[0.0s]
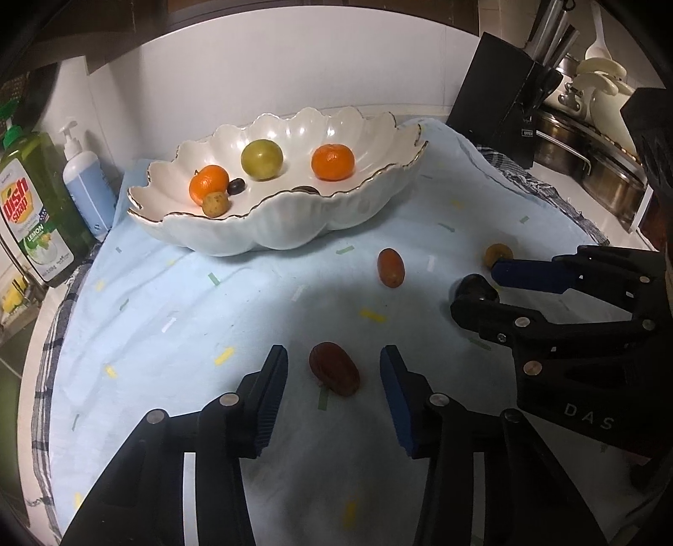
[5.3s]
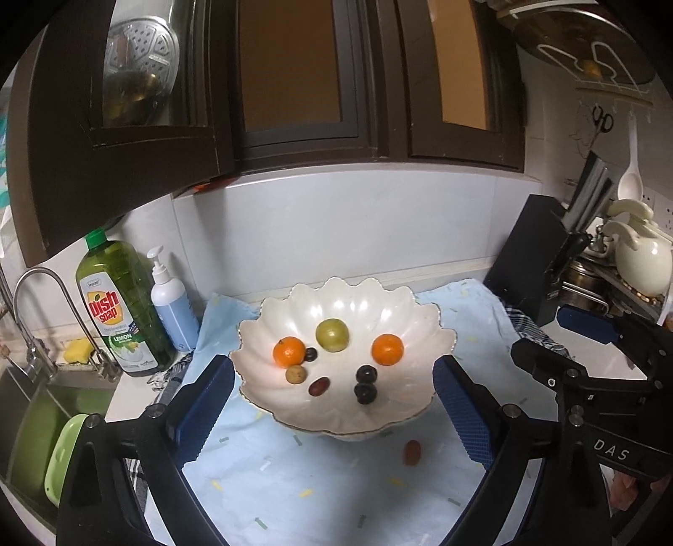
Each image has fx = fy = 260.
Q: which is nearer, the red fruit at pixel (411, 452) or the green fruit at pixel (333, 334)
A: It looks like the red fruit is nearer.
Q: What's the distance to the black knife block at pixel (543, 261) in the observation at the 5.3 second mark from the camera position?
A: Approximately 32.7 centimeters.
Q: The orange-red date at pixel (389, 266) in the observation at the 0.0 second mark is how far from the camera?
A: It's roughly 16.7 centimeters from the lens.
